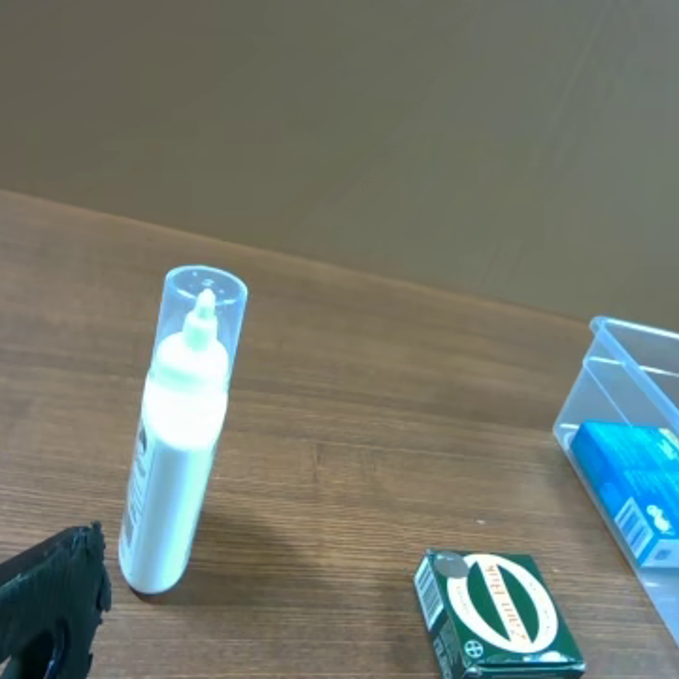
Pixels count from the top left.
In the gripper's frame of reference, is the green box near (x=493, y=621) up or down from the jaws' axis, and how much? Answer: 6.5 in down.
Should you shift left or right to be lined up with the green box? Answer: Right.
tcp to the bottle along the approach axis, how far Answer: 4.5 in.
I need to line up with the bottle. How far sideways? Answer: 3.1 in to the left.
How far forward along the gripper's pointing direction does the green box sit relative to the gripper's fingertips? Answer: 4.8 in.
